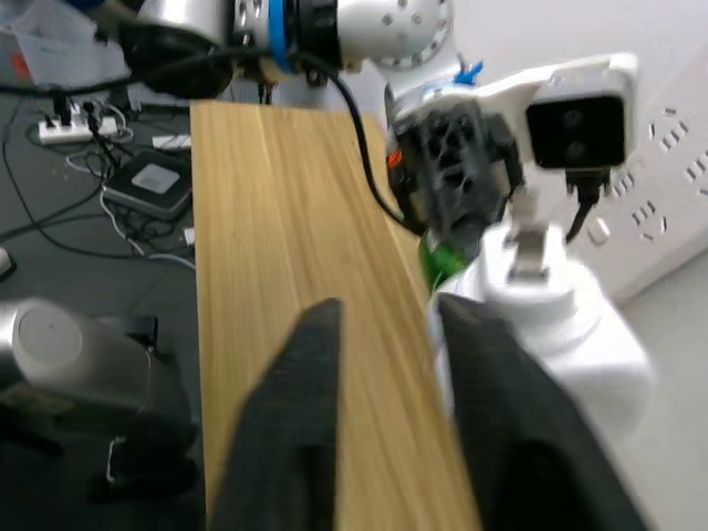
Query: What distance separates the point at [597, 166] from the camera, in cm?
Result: Around 21 cm.
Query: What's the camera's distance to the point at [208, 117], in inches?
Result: Depth: 24 in.
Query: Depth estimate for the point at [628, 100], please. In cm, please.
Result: Its depth is about 19 cm.
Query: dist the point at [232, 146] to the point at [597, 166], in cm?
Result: Somewhere around 49 cm.
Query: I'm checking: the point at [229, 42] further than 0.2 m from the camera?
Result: Yes
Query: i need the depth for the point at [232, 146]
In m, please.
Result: Roughly 0.59 m.
